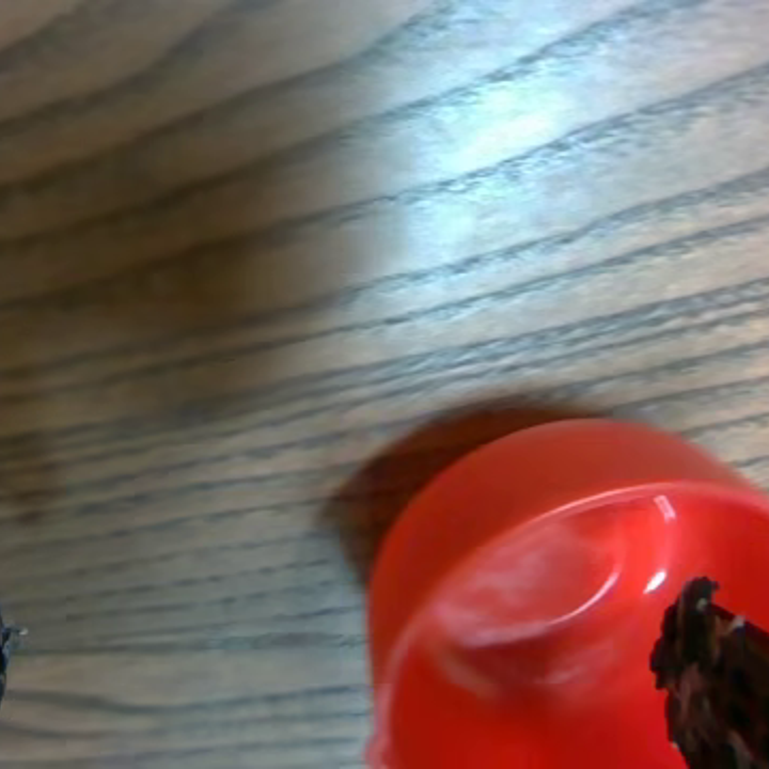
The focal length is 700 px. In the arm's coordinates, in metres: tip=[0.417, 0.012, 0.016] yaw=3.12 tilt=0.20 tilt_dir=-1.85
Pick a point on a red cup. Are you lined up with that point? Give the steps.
Red cup: at (594, 588)
Where the gripper would land: (329, 553)
Gap right in the picture ≈ 0.045 m
Gap up in the picture ≈ -0.006 m
Picture right, in the arm's axes = (cos(yaw), sin(yaw)) = (cos(3.12), sin(3.12)) = (-1.000, 0.022)
Picture up, in the arm's axes = (-sin(yaw), cos(yaw)) = (-0.022, -1.000)
Move = gap right * picture right + gap up * picture up = 0.045 * (-1.000, 0.022) + (-0.006) * (-0.022, -1.000) = (-0.045, 0.007) m
Target = tip + move = (0.417, 0.012) + (-0.045, 0.007) = (0.372, 0.019) m
Length of the move = sqrt((-0.045)^2 + 0.007^2) = 0.046 m
Lined up (within 0.02 m)? 0.046 >= 0.02, so no
